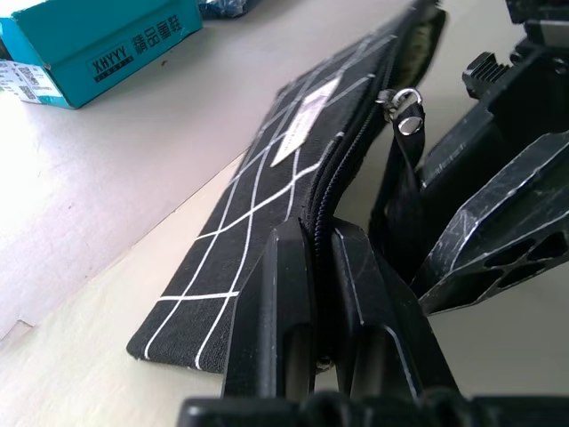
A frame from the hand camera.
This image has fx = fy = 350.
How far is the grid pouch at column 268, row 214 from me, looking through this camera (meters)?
0.138 meters
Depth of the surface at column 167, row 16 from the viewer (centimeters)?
39.6 centimeters
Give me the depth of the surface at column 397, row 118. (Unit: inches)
4.2 inches
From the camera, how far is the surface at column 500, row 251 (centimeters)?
7.8 centimeters
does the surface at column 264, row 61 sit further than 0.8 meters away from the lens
no
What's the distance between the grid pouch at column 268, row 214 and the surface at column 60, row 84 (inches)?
11.9 inches
